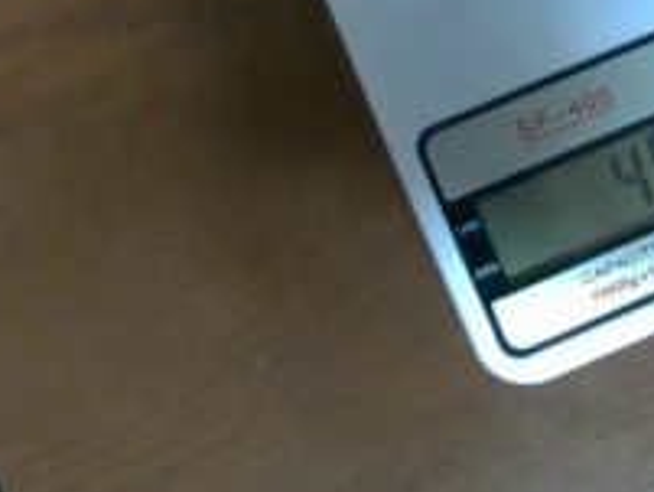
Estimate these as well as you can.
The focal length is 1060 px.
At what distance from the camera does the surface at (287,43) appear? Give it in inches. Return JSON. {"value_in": 10.6}
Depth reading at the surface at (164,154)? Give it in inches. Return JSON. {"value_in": 10.7}
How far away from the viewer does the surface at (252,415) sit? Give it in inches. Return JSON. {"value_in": 10.3}
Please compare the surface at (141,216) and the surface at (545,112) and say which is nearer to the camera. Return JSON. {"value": "surface at (545,112)"}
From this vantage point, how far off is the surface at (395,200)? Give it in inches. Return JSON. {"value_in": 10.2}
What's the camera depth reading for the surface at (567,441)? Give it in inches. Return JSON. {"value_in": 9.7}
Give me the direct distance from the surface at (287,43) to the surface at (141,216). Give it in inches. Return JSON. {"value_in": 2.2}
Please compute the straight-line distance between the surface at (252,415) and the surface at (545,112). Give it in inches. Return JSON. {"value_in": 3.9}
